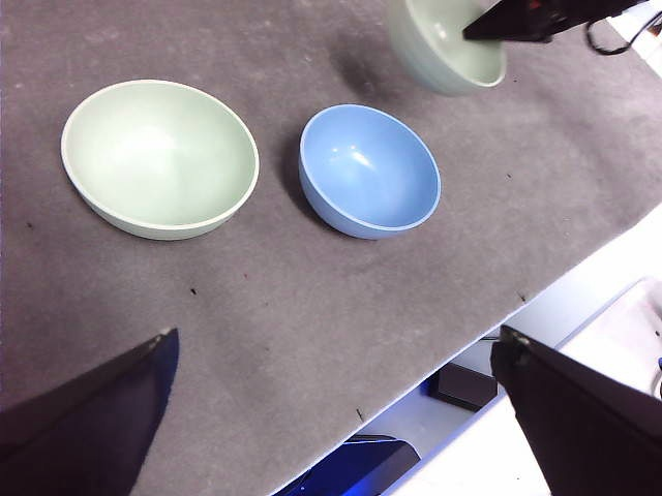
camera-to-point at column 109, row 241 distance (m):
0.362
camera depth of the point at column 198, row 461 (m):
0.054
more distant: the point at column 31, row 183 or the point at column 550, row 229:
point at column 550, row 229
the point at column 198, row 461 / the point at column 109, row 241 distance (m):
0.348
